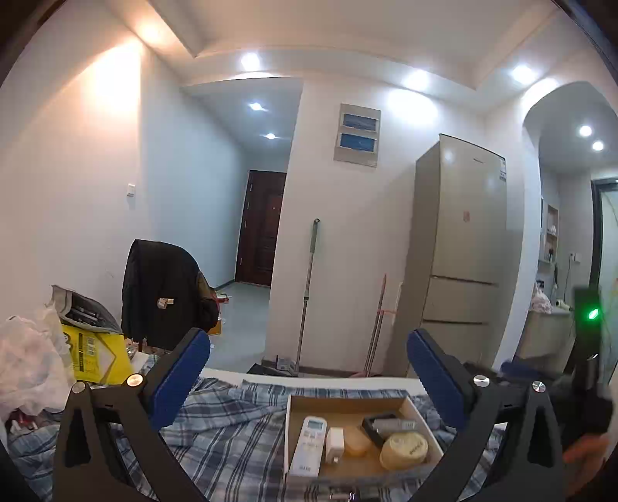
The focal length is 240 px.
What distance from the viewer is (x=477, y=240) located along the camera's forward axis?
1.102 m

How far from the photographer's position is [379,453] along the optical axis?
0.927ft

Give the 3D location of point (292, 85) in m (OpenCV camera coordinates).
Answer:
(-0.142, -1.579, 1.715)

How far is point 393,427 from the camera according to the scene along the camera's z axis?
11.41 inches

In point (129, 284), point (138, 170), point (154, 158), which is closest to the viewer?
point (129, 284)

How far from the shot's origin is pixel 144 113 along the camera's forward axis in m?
1.327

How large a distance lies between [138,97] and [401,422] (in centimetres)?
233.9

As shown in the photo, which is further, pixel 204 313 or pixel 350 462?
pixel 204 313

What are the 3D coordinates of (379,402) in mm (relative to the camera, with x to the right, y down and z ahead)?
(138, 279, 391)

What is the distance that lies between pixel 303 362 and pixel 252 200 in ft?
11.142

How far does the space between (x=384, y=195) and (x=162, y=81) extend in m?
2.196

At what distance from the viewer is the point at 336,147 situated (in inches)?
63.13

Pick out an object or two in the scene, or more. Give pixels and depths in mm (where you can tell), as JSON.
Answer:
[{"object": "yellow package", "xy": [95, 351]}, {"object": "remote", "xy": [309, 444], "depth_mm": 287}]

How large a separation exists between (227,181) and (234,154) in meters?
0.496

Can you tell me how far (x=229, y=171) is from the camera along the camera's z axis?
135.80 inches

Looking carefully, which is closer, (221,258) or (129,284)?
(129,284)

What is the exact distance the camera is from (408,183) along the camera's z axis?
5.201 ft

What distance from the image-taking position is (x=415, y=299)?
4.390ft
